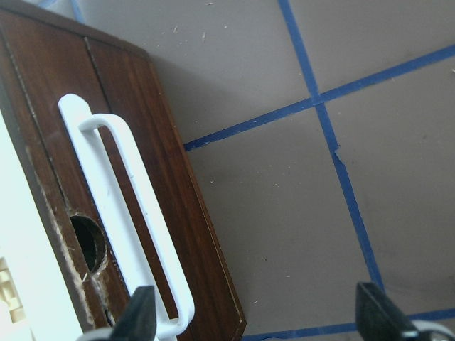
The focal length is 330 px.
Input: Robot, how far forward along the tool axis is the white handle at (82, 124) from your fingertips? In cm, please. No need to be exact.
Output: Approximately 8 cm
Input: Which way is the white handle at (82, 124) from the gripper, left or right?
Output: Left
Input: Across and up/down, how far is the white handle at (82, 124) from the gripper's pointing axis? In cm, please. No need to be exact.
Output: 11 cm left; 8 cm up
